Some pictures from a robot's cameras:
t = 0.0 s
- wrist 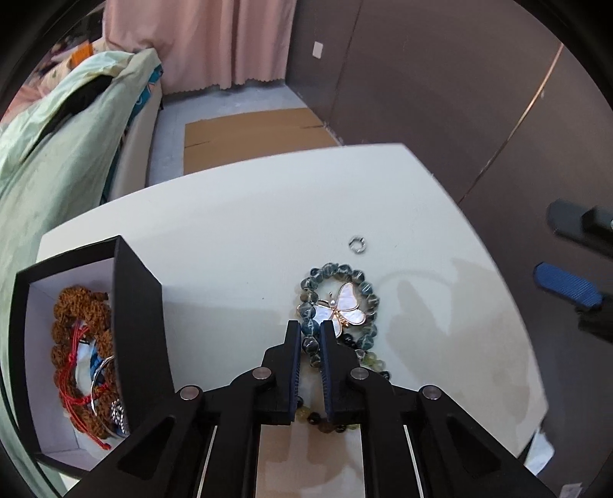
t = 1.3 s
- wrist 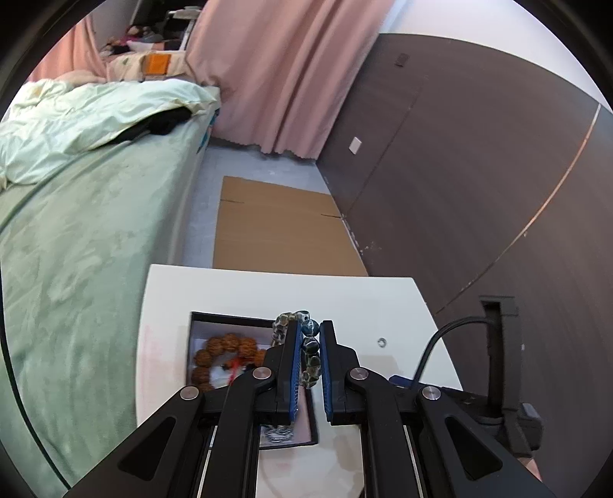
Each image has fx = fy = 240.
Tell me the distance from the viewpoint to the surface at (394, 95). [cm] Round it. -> 91 cm
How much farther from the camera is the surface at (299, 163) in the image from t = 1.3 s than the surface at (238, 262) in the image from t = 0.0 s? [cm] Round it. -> 147 cm
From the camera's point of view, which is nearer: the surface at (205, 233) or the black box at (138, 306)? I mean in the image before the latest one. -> the black box at (138, 306)
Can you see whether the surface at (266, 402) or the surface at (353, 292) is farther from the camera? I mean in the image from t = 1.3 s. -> the surface at (353, 292)
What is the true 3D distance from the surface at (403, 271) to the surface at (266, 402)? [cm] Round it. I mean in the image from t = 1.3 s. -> 91 cm
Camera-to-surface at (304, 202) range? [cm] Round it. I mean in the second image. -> 129 cm
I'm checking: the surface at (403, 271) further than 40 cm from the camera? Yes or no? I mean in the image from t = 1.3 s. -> yes
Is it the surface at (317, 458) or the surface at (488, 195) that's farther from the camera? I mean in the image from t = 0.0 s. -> the surface at (488, 195)
